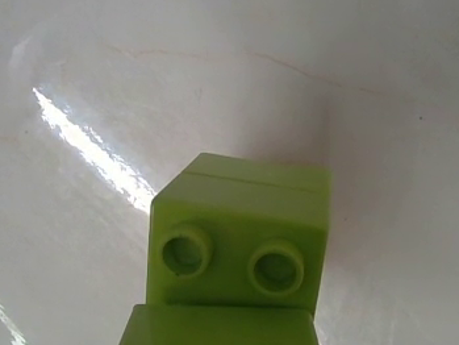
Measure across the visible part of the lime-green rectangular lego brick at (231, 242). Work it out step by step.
Actual span ≈ 3.1 cm
Edges: (150, 237), (323, 248)
Span in the image = √((323 - 150)² + (248 - 237)²) = 173 px
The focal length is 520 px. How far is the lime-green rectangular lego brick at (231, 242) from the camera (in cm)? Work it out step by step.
Distance = focal length · actual span / span in the image = 520 · 3.1 / 173 = 9.3 cm
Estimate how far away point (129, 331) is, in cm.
8.6
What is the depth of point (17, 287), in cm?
20.2
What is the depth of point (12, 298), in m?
0.20
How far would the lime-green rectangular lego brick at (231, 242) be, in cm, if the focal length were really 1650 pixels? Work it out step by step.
Distance = focal length · actual span / span in the image = 1650 · 3.1 / 173 = 29.6 cm
